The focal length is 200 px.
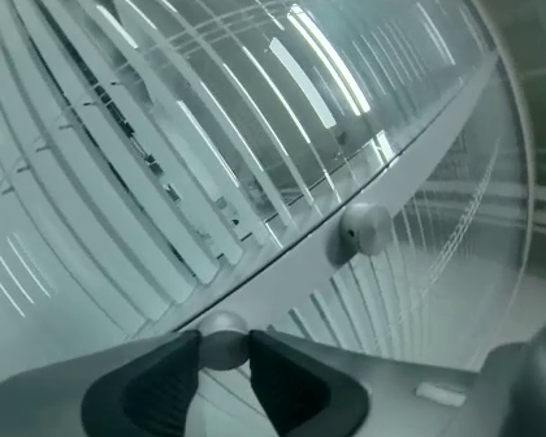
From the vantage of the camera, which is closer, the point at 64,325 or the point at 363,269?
the point at 64,325

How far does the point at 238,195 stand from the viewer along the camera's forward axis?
0.12 m

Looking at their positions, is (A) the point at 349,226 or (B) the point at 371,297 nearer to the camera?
(A) the point at 349,226

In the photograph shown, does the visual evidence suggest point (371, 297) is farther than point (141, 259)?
Yes

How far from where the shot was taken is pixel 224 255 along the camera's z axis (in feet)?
0.40

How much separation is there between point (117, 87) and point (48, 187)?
0.08 meters

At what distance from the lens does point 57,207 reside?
0.07 metres

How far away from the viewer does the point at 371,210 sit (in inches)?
4.17

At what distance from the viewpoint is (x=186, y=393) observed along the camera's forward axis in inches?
2.57

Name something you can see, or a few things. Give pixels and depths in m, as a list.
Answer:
- small round silver knob [224,341]: 0.087 m

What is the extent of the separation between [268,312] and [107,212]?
0.370 feet

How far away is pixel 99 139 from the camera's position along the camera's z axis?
0.09 metres

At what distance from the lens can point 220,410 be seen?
0.12m

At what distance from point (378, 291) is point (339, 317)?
50 mm

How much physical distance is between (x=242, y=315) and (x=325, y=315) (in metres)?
0.09

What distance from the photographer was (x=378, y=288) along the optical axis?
180 millimetres

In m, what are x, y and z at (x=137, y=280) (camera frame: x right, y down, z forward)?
(-0.082, 0.037, 0.097)

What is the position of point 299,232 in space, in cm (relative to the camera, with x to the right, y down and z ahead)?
(1.6, 0.8, 11.7)
